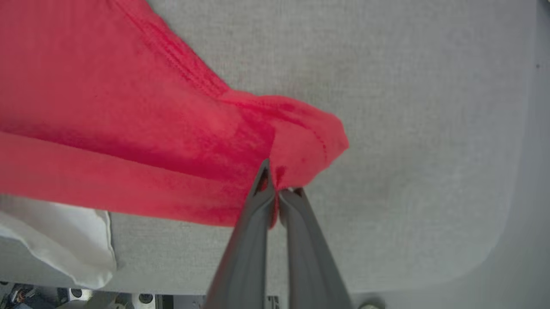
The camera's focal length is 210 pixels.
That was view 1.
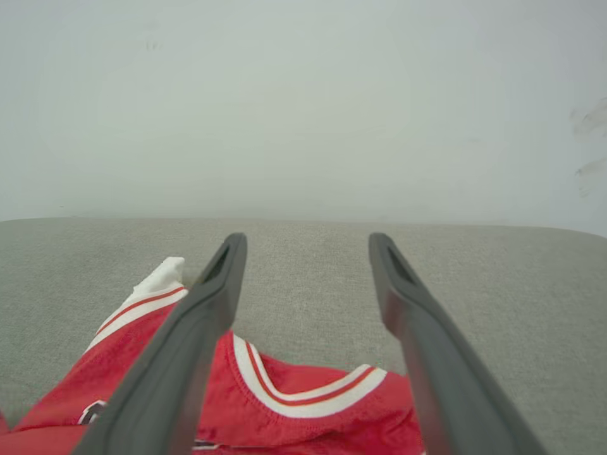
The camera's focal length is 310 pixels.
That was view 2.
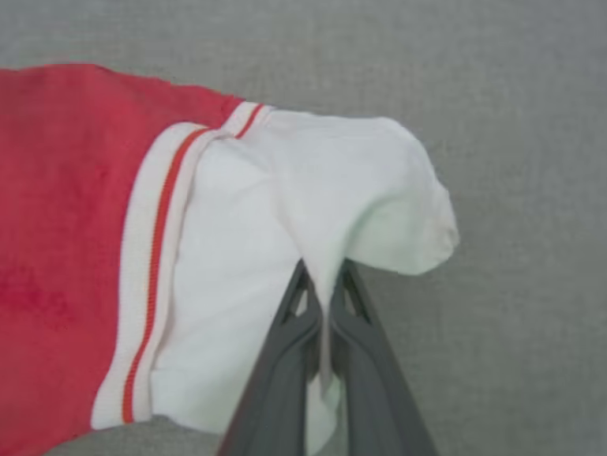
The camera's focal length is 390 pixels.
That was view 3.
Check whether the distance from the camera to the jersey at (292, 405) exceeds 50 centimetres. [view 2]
no
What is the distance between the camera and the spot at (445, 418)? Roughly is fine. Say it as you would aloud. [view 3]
fifteen centimetres
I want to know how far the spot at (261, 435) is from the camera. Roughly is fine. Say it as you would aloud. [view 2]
twenty-one centimetres
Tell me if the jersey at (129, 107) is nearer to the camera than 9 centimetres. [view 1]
no
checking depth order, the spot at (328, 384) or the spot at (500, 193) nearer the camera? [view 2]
the spot at (328, 384)
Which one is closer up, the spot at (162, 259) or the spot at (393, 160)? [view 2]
the spot at (162, 259)
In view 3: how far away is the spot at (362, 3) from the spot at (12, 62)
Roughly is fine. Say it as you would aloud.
nineteen centimetres
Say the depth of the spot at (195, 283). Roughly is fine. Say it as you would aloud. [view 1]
eighteen centimetres
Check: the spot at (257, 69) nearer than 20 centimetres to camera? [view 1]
yes
